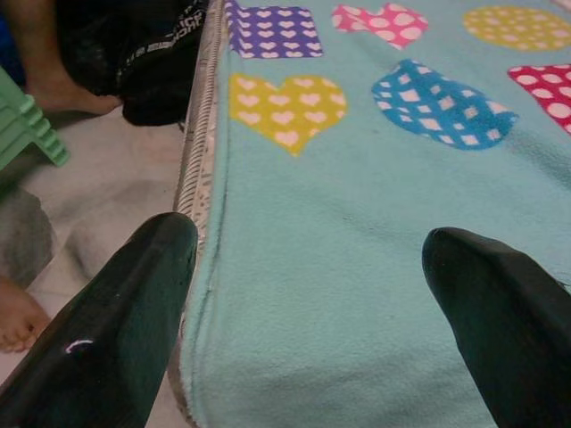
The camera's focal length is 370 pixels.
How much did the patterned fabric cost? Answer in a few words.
Can't tell from the photo.
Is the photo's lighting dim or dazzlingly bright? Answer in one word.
Dim
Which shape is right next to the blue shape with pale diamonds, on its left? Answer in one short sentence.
A yellow heart with small pale hearts on it is to its left.
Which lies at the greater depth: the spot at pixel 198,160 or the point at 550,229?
the spot at pixel 198,160
